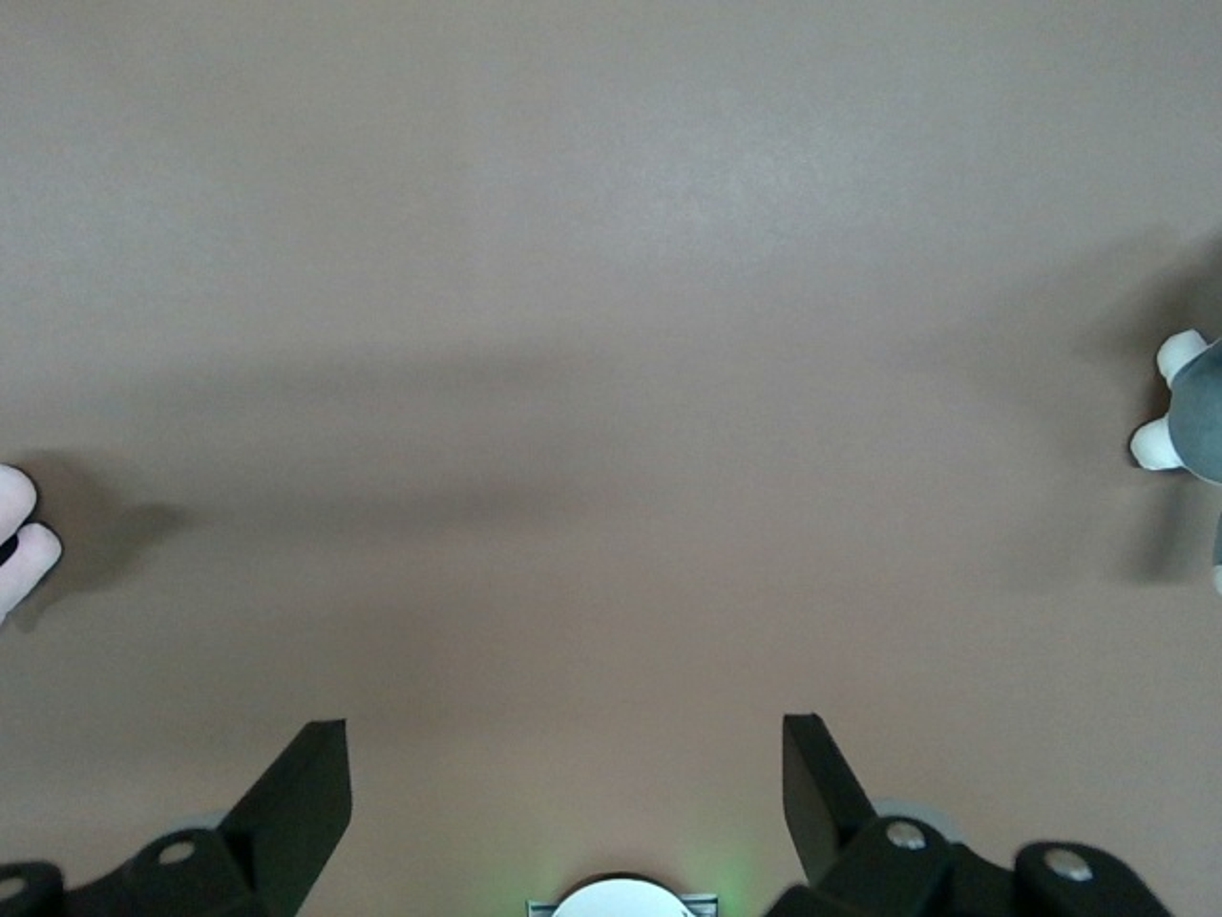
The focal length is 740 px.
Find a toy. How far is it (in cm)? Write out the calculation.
Location: (1186, 438)
Opposite edges: (1176, 335), (1176, 469)
Size in the image = 469 - 335 = 134 px
Actual size: about 10.4 cm
Distance = focal length * actual size / size in the image = 740 * 10.4 / 134 = 57.4 cm
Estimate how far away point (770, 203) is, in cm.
54.8
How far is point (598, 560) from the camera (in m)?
0.621
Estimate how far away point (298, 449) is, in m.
0.592
